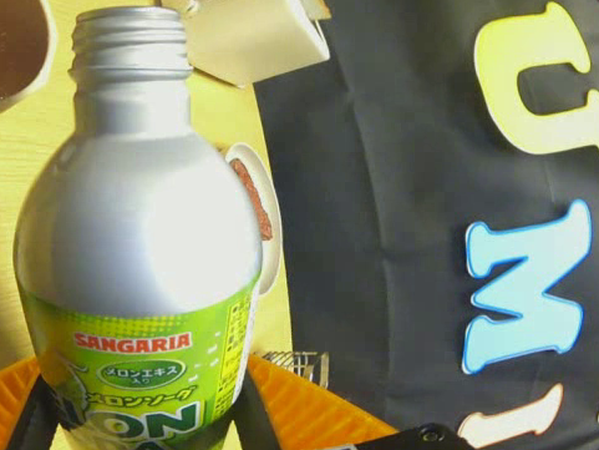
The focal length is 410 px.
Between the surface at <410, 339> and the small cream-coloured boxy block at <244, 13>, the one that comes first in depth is the small cream-coloured boxy block at <244, 13>.
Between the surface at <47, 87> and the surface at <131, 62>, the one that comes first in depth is the surface at <131, 62>.
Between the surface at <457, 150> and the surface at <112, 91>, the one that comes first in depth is the surface at <112, 91>.
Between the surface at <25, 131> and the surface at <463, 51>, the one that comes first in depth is the surface at <25, 131>.
